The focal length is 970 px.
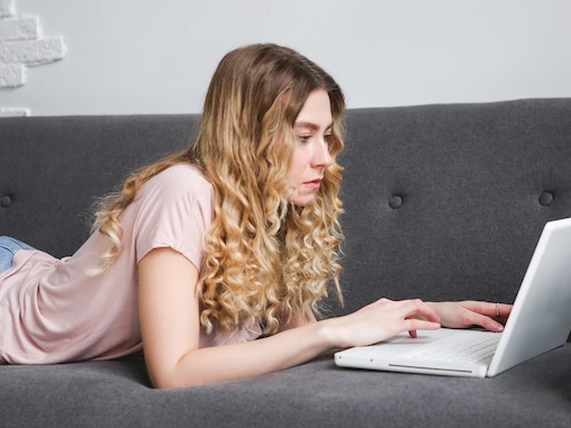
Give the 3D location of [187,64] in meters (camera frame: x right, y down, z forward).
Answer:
(-0.28, -0.42, 2.74)

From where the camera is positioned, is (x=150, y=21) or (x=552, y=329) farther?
(x=150, y=21)

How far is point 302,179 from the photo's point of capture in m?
1.78

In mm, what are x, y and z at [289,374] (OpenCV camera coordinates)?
(7, 266, 1612)

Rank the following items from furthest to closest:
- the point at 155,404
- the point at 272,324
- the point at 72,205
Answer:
the point at 72,205
the point at 272,324
the point at 155,404

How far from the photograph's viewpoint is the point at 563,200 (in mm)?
2042

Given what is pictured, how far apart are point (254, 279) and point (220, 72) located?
0.39 m

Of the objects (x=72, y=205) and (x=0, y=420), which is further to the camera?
(x=72, y=205)

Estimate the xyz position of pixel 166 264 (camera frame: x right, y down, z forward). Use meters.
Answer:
(-0.19, 0.08, 1.60)

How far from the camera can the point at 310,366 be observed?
168cm

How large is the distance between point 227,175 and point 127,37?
1232mm

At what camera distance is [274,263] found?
1847 millimetres

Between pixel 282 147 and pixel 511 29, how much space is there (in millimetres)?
927

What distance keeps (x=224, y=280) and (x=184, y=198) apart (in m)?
0.16

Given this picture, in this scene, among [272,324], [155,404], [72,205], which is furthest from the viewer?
[72,205]

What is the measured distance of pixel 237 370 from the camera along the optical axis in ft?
5.22

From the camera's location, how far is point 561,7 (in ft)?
7.71

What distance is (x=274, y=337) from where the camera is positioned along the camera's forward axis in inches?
63.4

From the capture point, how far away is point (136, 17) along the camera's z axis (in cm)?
280

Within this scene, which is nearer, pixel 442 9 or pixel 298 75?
pixel 298 75

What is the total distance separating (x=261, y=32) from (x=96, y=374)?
1263 mm

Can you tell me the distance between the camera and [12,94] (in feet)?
9.75

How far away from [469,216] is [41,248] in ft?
3.40
